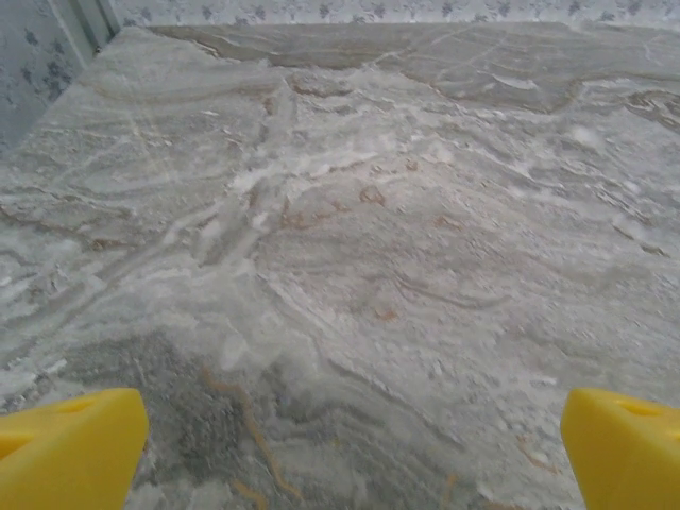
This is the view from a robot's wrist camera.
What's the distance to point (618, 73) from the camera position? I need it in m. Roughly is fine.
About 0.29 m from the camera.

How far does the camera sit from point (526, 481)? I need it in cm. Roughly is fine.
Point (526, 481) sits about 14 cm away.

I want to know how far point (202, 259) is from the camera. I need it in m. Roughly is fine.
Estimated at 0.20 m.

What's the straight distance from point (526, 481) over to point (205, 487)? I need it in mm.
Approximately 107 mm.

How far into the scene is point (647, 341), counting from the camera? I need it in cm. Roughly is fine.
The depth is 17 cm.

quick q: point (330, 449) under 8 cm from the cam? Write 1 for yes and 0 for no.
0

